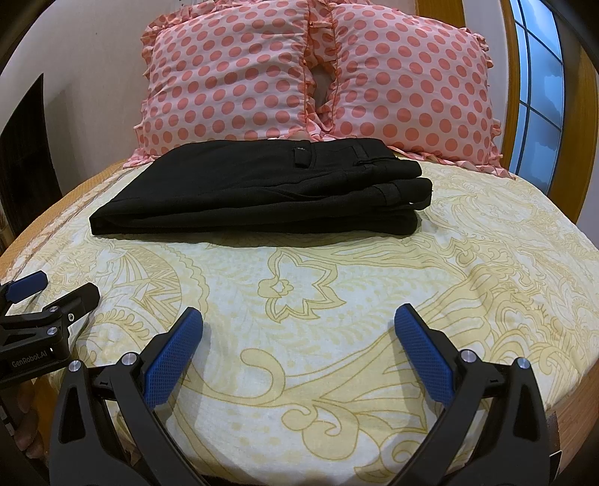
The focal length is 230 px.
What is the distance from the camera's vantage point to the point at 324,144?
295 millimetres

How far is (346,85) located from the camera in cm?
38.6

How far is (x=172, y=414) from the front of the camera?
0.068 meters

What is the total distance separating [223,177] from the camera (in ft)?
0.729

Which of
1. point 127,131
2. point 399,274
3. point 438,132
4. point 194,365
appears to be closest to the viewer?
point 194,365

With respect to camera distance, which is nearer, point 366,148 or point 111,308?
point 111,308

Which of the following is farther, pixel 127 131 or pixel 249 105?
pixel 127 131

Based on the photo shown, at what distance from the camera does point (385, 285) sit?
0.434 ft

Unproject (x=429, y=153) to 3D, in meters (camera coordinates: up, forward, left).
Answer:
(0.180, 0.382, -0.258)

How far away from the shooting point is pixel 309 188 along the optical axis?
0.164 metres

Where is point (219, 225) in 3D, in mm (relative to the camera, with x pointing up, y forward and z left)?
(14, 163, 59)

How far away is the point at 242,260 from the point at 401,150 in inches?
15.08

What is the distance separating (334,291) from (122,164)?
26.22 inches

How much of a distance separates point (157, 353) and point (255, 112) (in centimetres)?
44.5

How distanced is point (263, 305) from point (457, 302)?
11.7cm

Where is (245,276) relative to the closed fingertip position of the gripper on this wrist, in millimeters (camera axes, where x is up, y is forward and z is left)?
(16, 12, 35)

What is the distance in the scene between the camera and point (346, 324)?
0.365 ft

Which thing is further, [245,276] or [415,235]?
[415,235]

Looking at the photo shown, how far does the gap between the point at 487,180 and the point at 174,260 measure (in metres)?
0.497

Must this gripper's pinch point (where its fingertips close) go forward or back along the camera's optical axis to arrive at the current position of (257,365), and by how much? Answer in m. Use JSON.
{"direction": "back", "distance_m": 0.036}

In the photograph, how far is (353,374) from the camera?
8.9cm

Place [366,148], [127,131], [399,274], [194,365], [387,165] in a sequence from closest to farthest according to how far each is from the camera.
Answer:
[194,365] → [399,274] → [387,165] → [366,148] → [127,131]

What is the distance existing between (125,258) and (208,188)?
10.2cm

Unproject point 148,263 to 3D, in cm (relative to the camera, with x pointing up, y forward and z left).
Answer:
(-1.5, 14.9, 11.6)

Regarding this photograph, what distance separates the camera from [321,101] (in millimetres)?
472

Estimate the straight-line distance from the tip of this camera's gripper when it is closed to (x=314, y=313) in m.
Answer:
0.013

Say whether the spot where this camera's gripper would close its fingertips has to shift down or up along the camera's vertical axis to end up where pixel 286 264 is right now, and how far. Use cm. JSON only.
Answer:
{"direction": "up", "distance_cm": 2.3}
